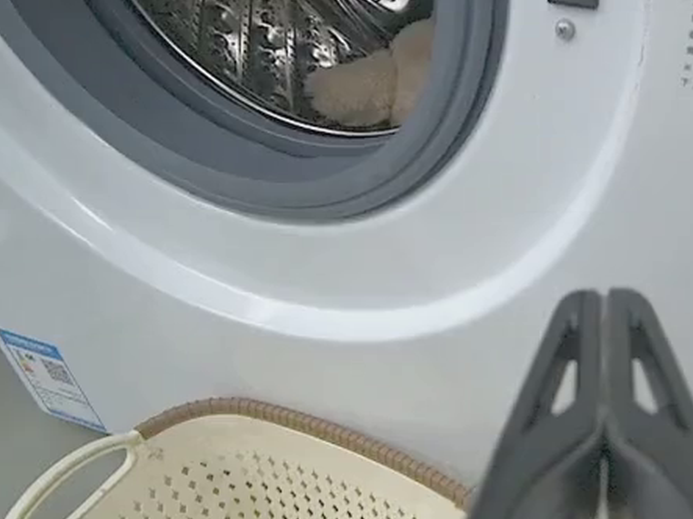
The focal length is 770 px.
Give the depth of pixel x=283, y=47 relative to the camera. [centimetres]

Estimated at 67.6 cm.

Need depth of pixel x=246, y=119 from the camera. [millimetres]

Roughly 575 mm from the viewpoint.

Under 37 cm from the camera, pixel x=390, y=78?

no

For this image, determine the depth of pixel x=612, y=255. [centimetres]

That's 35.5 cm.

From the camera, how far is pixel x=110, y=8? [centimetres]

The camera is 56.4 cm from pixel x=110, y=8.

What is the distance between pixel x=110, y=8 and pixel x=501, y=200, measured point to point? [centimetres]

They're about 31.0 cm apart.

